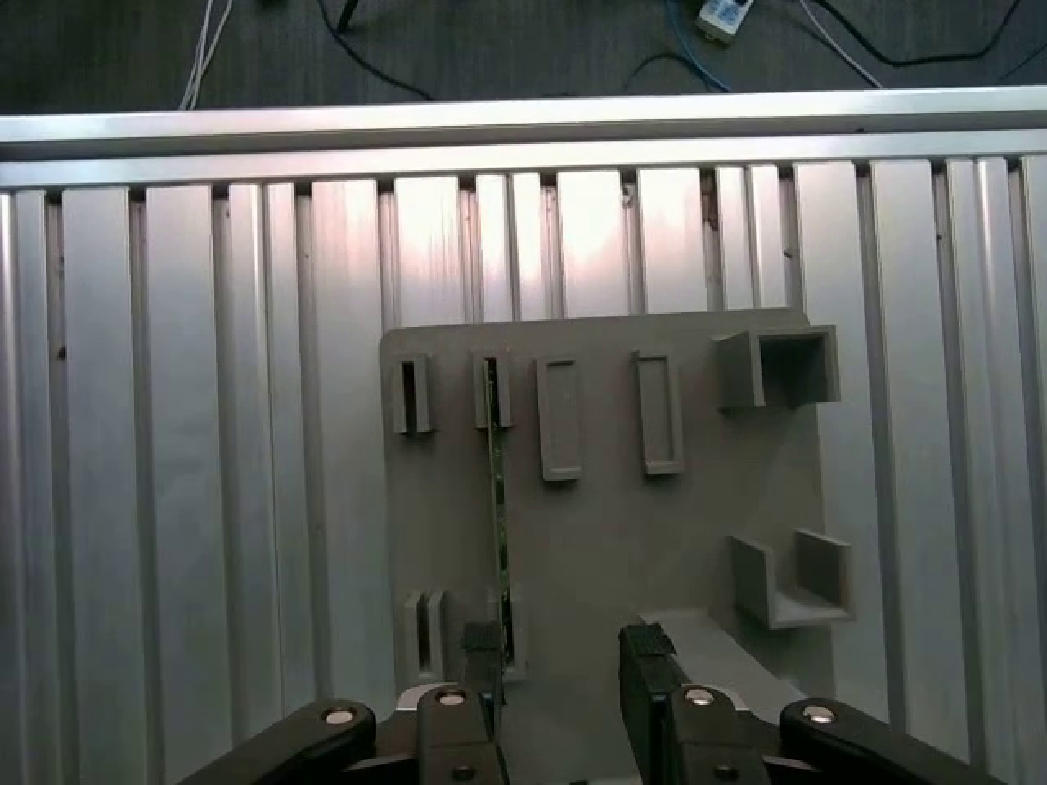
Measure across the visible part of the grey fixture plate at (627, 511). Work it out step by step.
Real size ≈ 19.1 cm
Edges: (392, 559), (795, 538)
Size in pixels = √((795 − 392)² + (559 − 538)²) = 404 px
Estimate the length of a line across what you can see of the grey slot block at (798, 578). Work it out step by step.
Real size ≈ 5.1 cm
Edges: (733, 585), (850, 574)
Size in pixels = √((850 − 733)² + (585 − 574)²) = 118 px
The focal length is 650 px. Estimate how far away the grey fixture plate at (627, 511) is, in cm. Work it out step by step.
Depth = focal length × real size ÷ size in pixels = 650 × 19.1 ÷ 404 = 30.7 cm
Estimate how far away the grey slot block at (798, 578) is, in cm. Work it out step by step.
Depth = focal length × real size ÷ size in pixels = 650 × 5.1 ÷ 118 = 28.1 cm
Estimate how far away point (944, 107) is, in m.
0.323
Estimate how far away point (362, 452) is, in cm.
30.8
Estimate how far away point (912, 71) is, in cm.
120.0
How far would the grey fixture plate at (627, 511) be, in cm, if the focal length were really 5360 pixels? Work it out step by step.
Depth = focal length × real size ÷ size in pixels = 5360 × 19.1 ÷ 404 = 253.4 cm
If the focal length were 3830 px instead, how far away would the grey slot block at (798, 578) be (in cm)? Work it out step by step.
Depth = focal length × real size ÷ size in pixels = 3830 × 5.1 ÷ 118 = 165.5 cm
